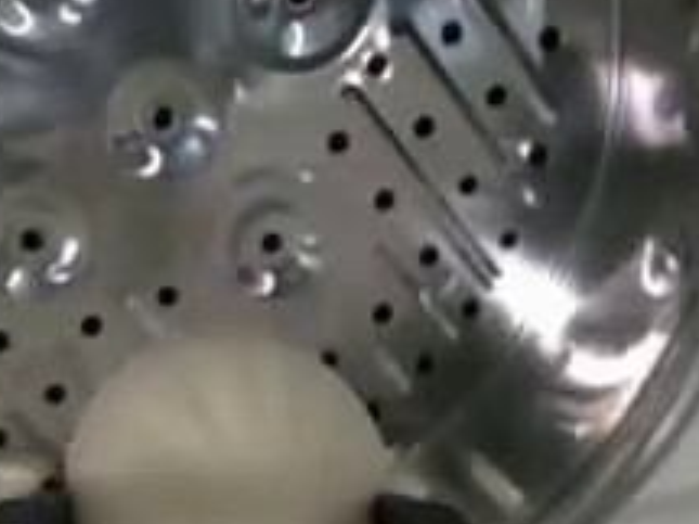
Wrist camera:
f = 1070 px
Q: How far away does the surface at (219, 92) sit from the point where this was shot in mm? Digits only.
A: 304
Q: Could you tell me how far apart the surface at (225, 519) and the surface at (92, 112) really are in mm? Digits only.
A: 132
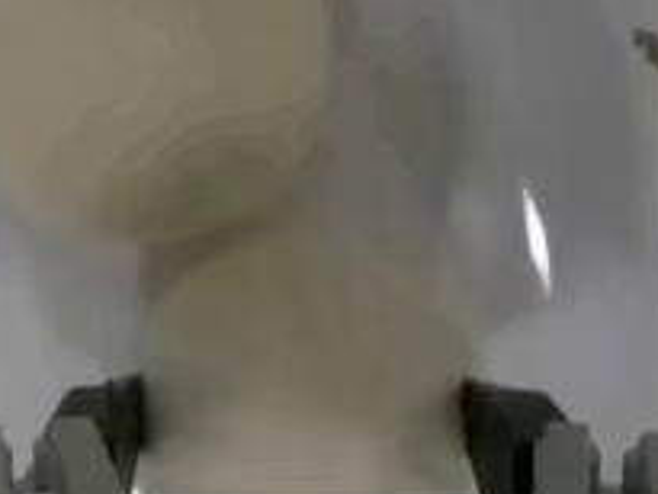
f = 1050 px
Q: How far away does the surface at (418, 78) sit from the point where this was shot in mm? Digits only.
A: 247
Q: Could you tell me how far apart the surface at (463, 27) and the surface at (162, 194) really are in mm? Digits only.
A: 81
